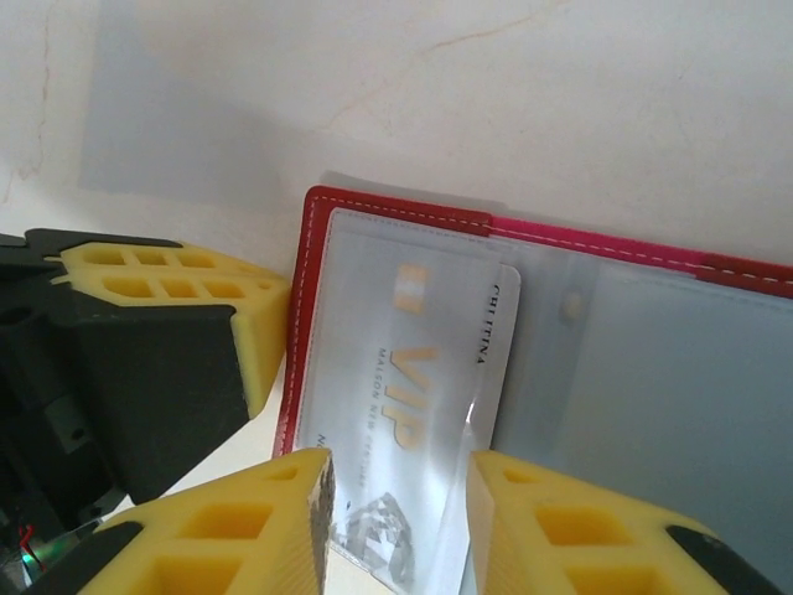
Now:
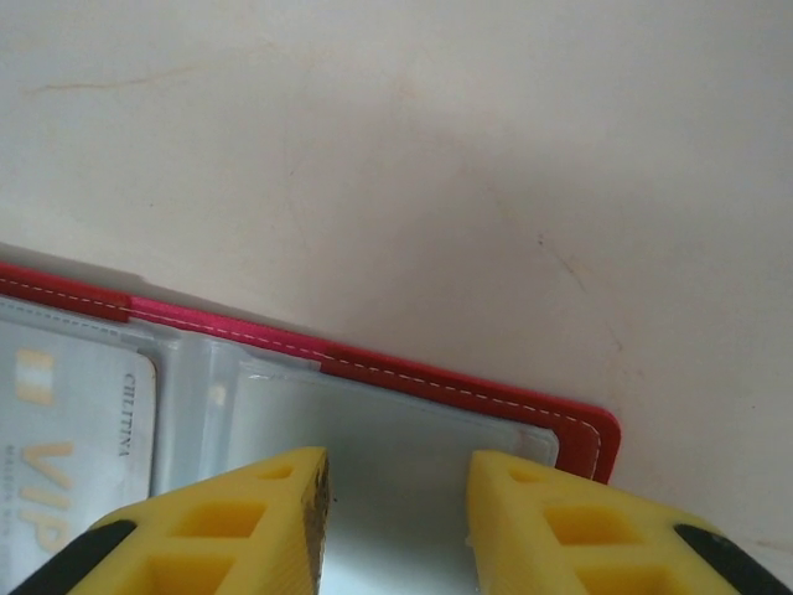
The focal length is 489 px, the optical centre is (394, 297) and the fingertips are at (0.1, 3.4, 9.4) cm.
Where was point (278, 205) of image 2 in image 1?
[657, 114]
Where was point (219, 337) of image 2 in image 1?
[577, 251]
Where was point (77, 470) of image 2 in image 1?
[436, 374]
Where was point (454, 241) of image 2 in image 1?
out of view
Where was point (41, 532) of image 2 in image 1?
[398, 428]
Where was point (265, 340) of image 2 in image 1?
[627, 252]
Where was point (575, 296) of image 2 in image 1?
out of view
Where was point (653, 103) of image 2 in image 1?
out of view
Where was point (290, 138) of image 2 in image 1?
[679, 43]
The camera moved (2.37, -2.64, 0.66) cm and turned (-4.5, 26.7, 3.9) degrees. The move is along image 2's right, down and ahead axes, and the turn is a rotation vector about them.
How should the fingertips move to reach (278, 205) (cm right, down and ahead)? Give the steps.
Same point in image 1: (657, 114)
Lens distortion: small
Corrected for the turn = (657, 114) rotated by (4.5, -26.7, -3.9) degrees = (399, 84)
Parallax in x = 399 - 278 = 121 px
Pixels from centre = 399 - 394 = 5 px
Depth = (focal length · move right - pixels from centre · move ahead) / parallax = (489 · 2.37 - 5 · 0.66) / 121 = (1158.93 - 3.3) / 121 = 1155.63 / 121 = 9.6 cm
Right of the camera = (x - centre x) · depth / focal length = (278 - 394) · 9.6 / 489 = -2.3 cm
Down from the camera = (y - centre y) · depth / focal length = (205 - 297) · 9.6 / 489 = -1.8 cm
Offset = (right, down, depth) - fingertips = (-2.3, -1.8, 9.6) - (0.1, 3.4, 9.4) = (-2.4, -5.2, 0.2) cm
Between the fingers? no
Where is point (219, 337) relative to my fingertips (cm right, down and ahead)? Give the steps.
Same point in image 1: (577, 251)
Lens distortion: small
Corrected for the turn = (577, 251) rotated by (4.5, -26.7, -3.9) degrees = (337, 211)
Parallax in y = 211 - 337 = -126 px
Pixels from centre = 211 - 297 = -86 px
Depth = (focal length · move down - pixels from centre · move ahead) / parallax = (489 · (-2.64) - (-86) · 0.66) / (-126) = (-1290.96 - (-56.76)) / (-126) = -1234.2 / (-126) = 9.8 cm
Right of the camera = (x - centre x) · depth / focal length = (219 - 394) · 9.8 / 489 = -3.5 cm
Down from the camera = (y - centre y) · depth / focal length = (337 - 297) · 9.8 / 489 = 0.8 cm
Offset = (right, down, depth) - fingertips = (-3.5, 0.8, 9.8) - (0.1, 3.4, 9.4) = (-3.6, -2.6, 0.4) cm
Between the fingers? no
